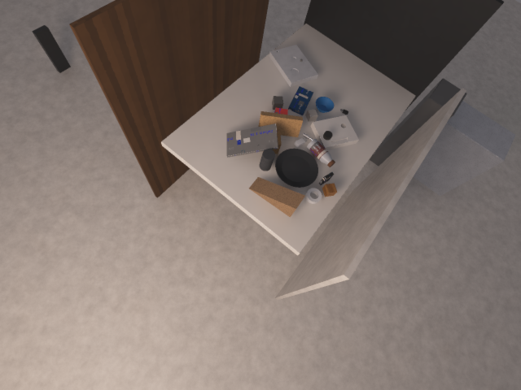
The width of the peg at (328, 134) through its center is 34mm.
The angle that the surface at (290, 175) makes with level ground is 2 deg.
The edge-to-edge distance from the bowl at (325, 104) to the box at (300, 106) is 29mm.
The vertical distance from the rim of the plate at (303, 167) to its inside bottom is 10mm.
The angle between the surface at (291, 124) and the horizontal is 71 deg.
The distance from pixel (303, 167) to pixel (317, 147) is 96mm.
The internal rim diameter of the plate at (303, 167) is 163mm.
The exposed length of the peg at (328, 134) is 17mm.
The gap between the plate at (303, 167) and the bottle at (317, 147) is 11mm.
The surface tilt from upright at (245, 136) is 67 deg.
